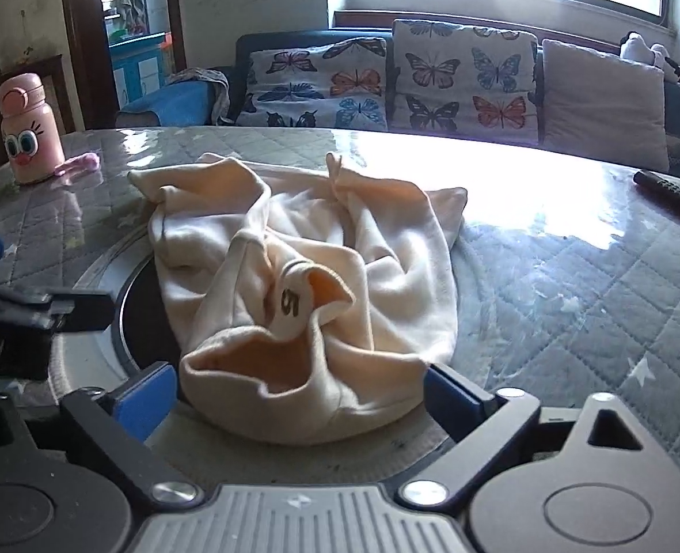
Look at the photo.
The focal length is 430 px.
What's the length of the vector from the surface at (299, 374) to the surface at (403, 79)? Give it in metres. Digits only.
1.66
Estimate the real-world distance between the surface at (390, 374) and the surface at (536, 71). Give it in metres. Digits only.
1.74
Tell me how far into the scene the surface at (72, 86) sits, measured from the camera. Give it in metres. Digits only.
2.15
More than 0.7 metres between the camera and the surface at (403, 79)? Answer yes or no.
Yes.
how far is the surface at (311, 41) from the surface at (490, 87) in real life
Give it in metres. Digits only.
0.80
